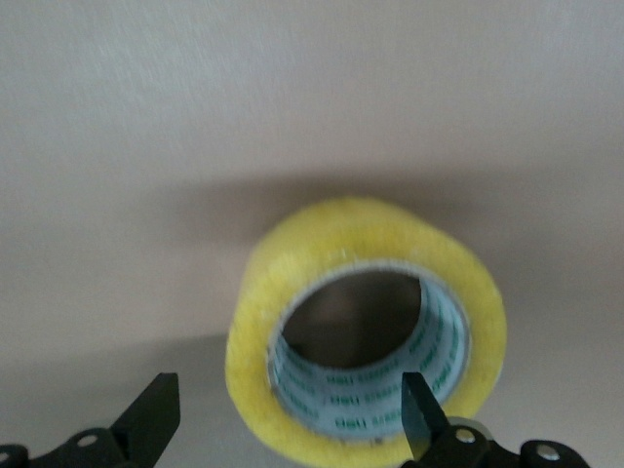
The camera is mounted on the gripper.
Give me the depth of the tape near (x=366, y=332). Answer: 19.1 cm, roughly.
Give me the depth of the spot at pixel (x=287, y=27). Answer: 14.4 cm, roughly.
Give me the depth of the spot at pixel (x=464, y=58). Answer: 15.6 cm, roughly.
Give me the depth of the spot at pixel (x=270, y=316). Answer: 12.9 cm, roughly.
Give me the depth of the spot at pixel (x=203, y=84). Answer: 14.5 cm, roughly.
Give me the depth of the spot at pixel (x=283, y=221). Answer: 16.4 cm, roughly.
